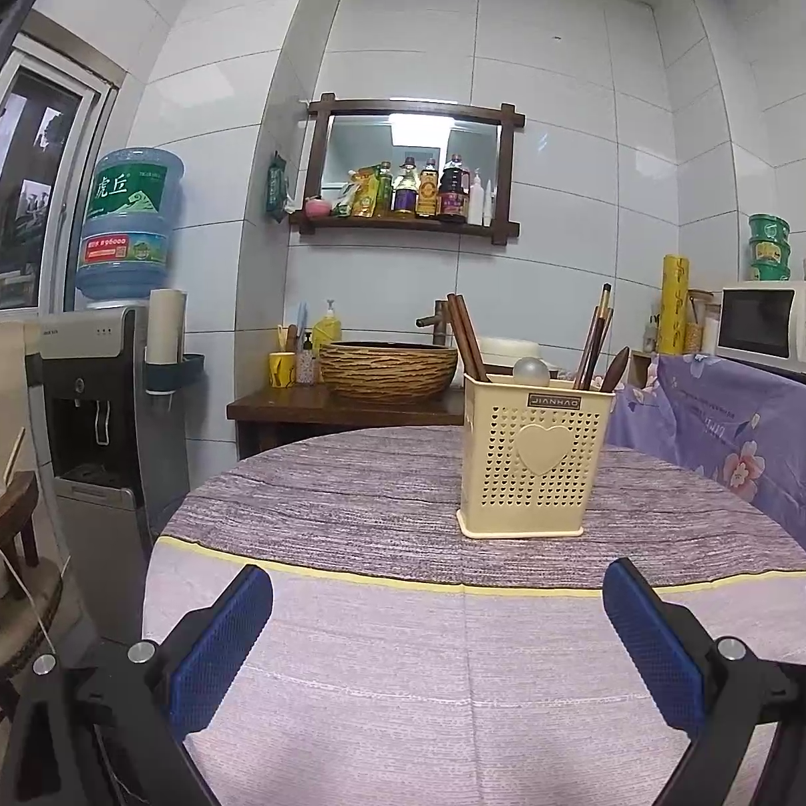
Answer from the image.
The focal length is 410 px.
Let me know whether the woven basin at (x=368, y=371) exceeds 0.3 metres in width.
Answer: nope
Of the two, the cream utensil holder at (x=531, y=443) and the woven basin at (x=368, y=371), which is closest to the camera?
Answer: Closer: the cream utensil holder
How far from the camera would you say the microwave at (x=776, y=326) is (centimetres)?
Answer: Somewhere near 77.7 centimetres.
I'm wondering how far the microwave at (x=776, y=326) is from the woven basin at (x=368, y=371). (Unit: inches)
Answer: About 43.2 inches apart.
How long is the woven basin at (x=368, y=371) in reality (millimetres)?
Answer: It's about 345 millimetres long.
